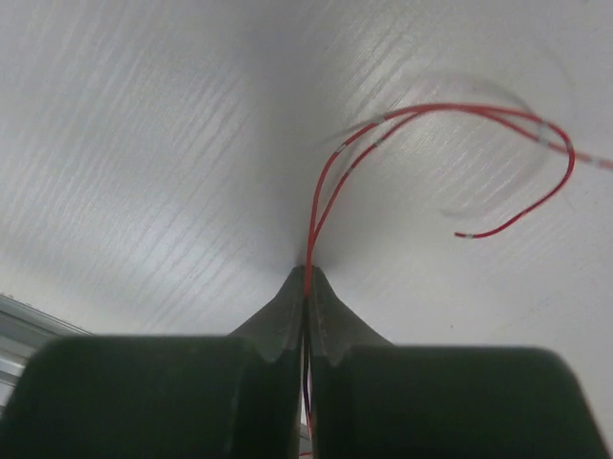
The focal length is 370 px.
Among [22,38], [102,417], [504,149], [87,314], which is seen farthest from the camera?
[87,314]

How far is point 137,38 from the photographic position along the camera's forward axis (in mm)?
103

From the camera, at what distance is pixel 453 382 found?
3.1 cm

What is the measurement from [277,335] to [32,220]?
0.110 metres

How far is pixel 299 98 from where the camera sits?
113 millimetres

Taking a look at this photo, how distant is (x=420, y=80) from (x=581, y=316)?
0.442 ft

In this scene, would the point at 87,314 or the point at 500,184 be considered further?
the point at 87,314

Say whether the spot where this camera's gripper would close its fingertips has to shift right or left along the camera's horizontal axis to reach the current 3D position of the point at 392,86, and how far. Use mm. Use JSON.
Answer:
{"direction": "right", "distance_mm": 27}

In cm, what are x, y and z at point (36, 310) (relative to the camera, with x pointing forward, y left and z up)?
(15.7, 11.5, -3.2)

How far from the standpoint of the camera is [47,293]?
0.152 metres

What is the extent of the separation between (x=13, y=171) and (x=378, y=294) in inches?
5.49

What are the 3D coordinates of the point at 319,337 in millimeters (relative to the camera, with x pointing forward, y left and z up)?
(78, -2, -22)

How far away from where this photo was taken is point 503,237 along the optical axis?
0.468 feet

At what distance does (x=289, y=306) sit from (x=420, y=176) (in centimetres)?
6.5

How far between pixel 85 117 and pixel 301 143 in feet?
0.220

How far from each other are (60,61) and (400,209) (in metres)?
0.115

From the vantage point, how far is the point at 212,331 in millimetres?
166

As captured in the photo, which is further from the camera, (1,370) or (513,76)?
(1,370)

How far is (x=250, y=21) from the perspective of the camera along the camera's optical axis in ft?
0.333

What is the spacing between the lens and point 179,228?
0.448 feet

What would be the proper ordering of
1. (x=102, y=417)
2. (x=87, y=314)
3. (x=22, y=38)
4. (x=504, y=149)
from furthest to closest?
(x=87, y=314) > (x=504, y=149) > (x=22, y=38) > (x=102, y=417)

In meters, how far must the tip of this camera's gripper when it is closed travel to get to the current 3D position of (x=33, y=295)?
0.112

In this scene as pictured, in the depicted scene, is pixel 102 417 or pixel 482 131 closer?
pixel 102 417

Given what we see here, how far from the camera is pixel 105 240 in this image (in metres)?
0.139

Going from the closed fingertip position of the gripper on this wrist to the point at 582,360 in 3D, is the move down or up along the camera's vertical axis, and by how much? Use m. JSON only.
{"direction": "down", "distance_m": 0.045}

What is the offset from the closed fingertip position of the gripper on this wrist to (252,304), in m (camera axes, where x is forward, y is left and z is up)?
(0.008, 0.022, -0.012)

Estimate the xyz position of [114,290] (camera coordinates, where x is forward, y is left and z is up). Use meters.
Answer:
(0.152, 0.079, -0.023)
